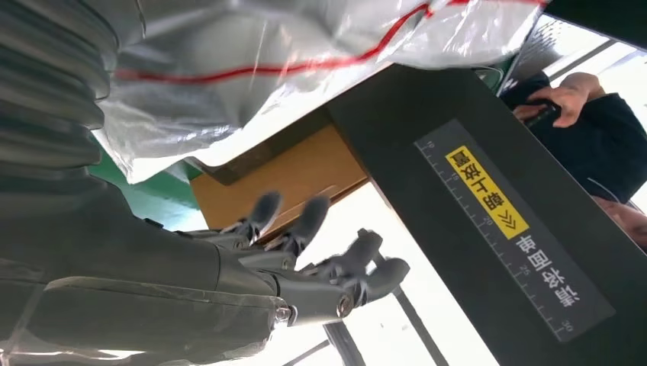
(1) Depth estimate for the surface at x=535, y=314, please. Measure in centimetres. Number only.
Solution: 26.4
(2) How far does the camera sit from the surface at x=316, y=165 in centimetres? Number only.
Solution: 40.7
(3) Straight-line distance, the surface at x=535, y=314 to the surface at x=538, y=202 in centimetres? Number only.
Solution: 9.4
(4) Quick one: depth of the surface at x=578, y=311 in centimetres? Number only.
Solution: 25.7
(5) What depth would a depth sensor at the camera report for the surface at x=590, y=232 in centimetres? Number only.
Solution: 26.8
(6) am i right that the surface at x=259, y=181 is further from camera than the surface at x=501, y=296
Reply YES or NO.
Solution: YES.
